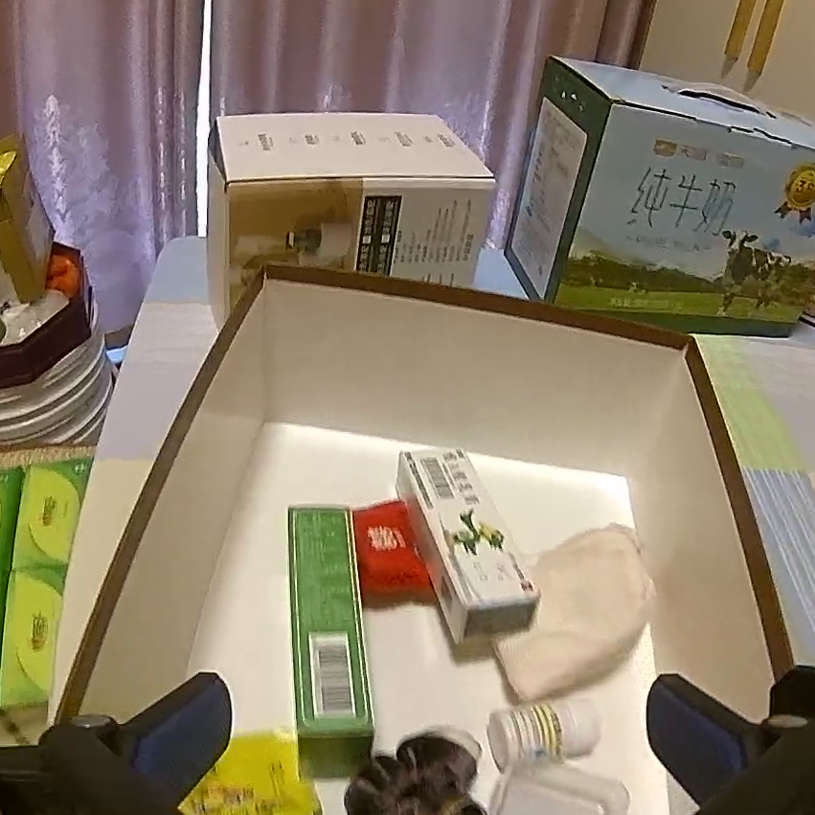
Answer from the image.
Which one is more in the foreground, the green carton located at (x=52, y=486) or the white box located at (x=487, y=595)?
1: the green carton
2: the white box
2
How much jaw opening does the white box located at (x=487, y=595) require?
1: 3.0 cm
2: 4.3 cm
2
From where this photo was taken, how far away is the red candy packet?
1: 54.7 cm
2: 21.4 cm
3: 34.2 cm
3
